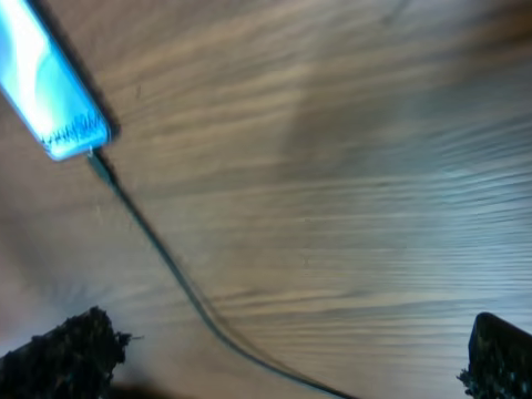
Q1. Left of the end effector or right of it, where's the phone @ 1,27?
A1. Left

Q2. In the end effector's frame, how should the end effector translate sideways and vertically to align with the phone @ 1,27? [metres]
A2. 0.166 metres to the left and 0.075 metres up

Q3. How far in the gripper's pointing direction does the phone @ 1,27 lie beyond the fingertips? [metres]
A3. 0.147 metres

